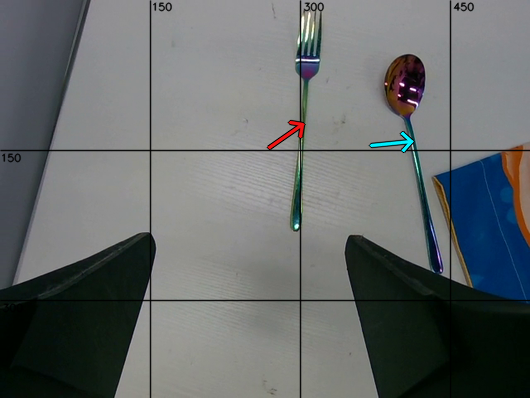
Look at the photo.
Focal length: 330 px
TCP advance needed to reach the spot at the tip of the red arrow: 18.2 cm
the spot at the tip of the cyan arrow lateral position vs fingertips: Right: 15.0 cm
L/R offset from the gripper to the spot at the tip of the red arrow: Right: 4.5 cm
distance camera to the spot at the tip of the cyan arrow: 31.1 cm
